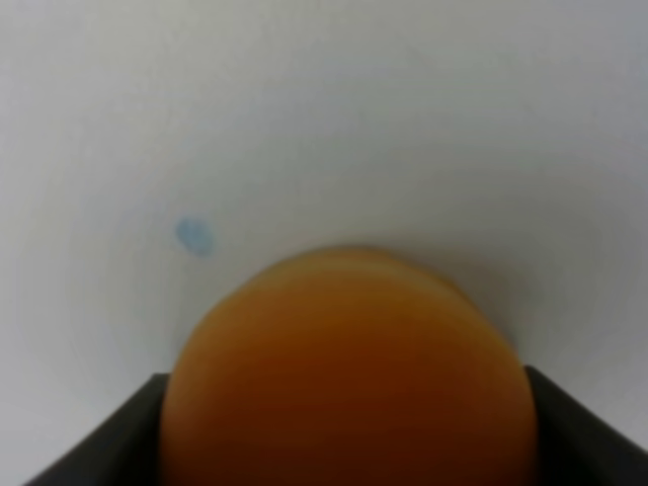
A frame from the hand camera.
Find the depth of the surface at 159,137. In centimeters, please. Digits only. 10
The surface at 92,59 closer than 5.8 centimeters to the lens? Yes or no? No.
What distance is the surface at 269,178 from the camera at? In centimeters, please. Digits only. 11
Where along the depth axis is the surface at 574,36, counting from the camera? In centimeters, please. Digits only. 10
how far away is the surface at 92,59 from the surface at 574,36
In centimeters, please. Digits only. 8
